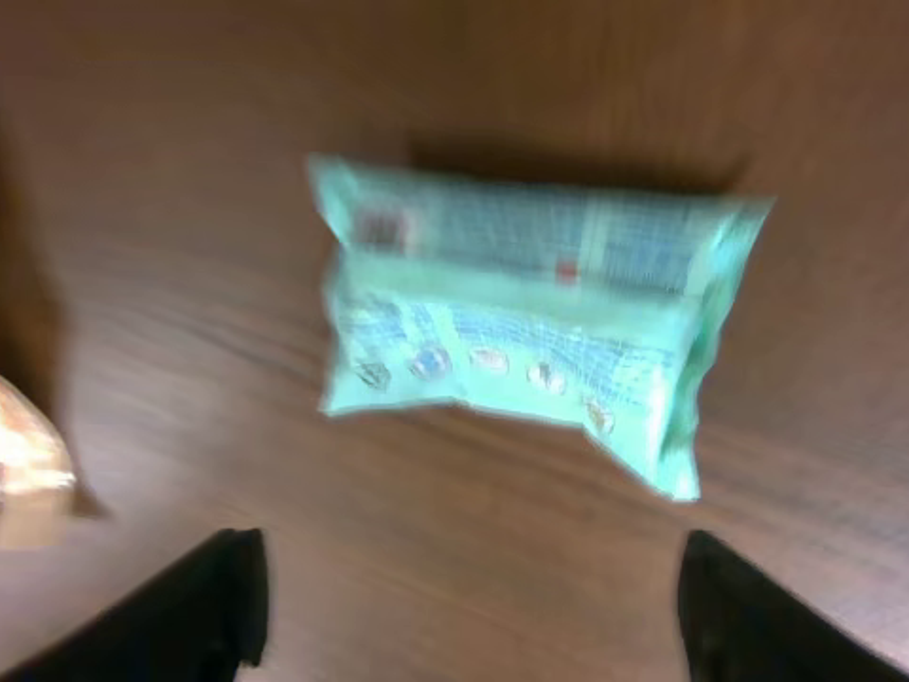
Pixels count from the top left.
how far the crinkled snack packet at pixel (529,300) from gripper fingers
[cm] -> about 8.9 cm
